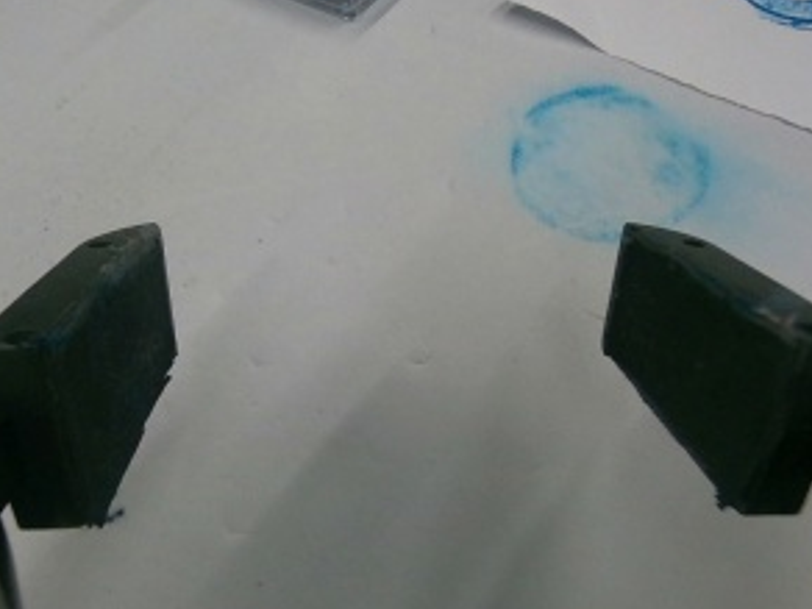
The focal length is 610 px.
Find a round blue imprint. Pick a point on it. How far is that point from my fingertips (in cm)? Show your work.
Where the fingertips would meet: at (385, 274), depth ≈ 10.8 cm
Round blue imprint: at (610, 168), depth ≈ 14.6 cm
Ahead = object depth - fingertip depth = 14.6 - 10.8 = 3.8 cm
Right of the fingertips ≈ 5.6 cm
Down from the fingertips ≈ -2.8 cm
Straight-line distance = sqrt(ahead^2 + right^2 + down^2) = sqrt(3.8^2 + 5.6^2 + (-2.8)^2) = 7.3 cm
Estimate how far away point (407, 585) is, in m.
0.110
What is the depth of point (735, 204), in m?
0.135
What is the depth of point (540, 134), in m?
0.155
